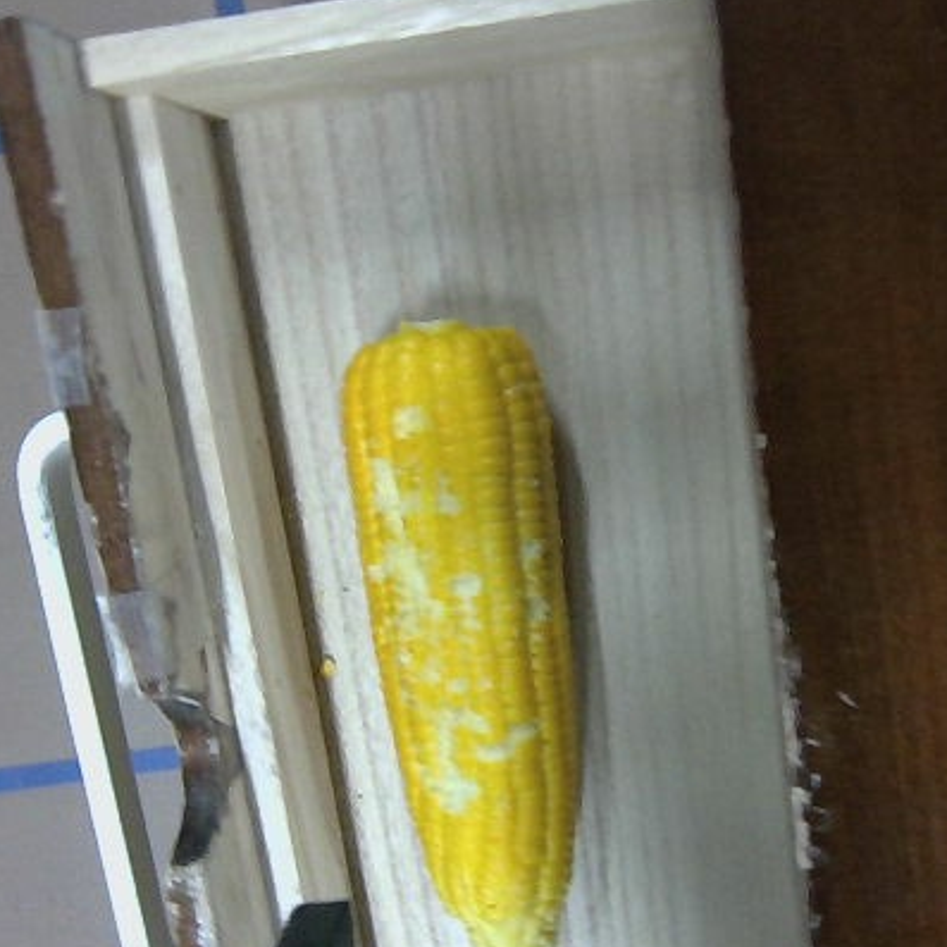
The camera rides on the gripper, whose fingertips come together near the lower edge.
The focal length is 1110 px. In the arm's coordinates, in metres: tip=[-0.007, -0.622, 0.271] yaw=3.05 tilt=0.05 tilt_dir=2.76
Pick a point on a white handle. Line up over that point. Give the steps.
White handle: pixel (48, 490)
Spot straight below the gripper: (622, 662)
Offset right in the image ≈ -0.142 m
Offset up in the image ≈ 0.055 m
Image right, in the arm's axes = (cos(yaw), sin(yaw)) = (cos(3.05), sin(3.05)) = (-0.996, 0.091)
Image up, in the arm's axes = (-sin(yaw), cos(yaw)) = (-0.091, -0.996)
Move = offset right × image right + offset up × image up = -0.142 × (-0.996, 0.091) + 0.055 × (-0.091, -0.996) = (0.136, -0.068) m
New position = tip + move = (-0.007, -0.622) + (0.136, -0.068) = (0.129, -0.690) m
Distance to move = √(0.136² + (-0.068)²) = 0.152 m
Lined up before the move (within 0.02 m)? 0.152 ≥ 0.02, so no
